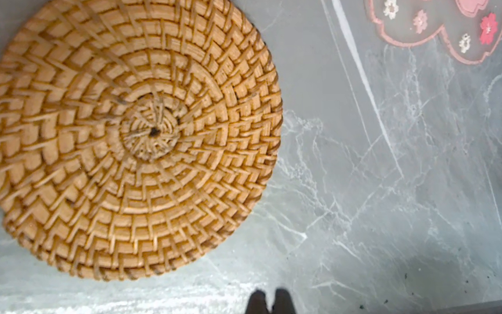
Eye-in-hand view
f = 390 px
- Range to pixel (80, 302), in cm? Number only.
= 15.9
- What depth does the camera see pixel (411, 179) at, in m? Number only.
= 0.229
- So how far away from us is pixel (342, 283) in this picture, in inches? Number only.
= 8.8
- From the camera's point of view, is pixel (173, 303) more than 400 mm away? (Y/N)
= N
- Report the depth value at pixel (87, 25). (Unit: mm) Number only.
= 126
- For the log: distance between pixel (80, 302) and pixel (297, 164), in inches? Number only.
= 4.0
